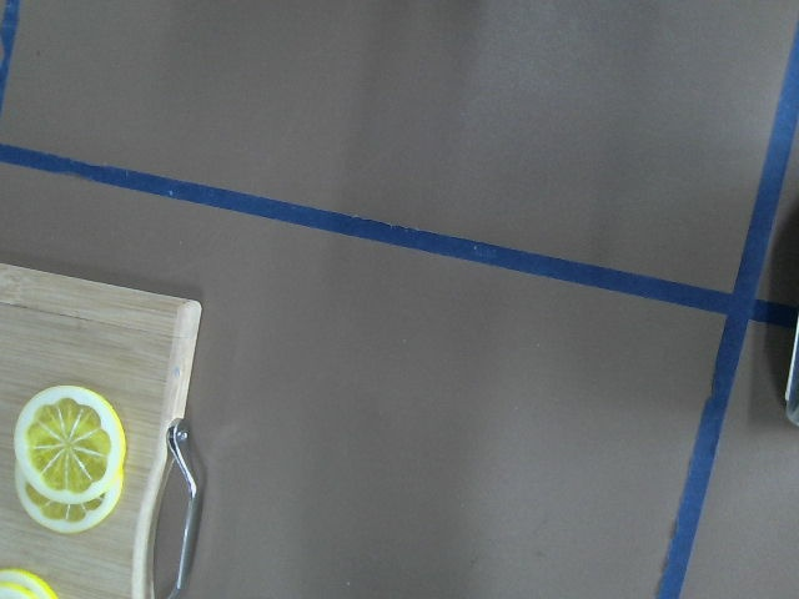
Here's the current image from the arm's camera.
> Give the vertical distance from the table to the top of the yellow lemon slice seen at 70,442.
1.0 inches.
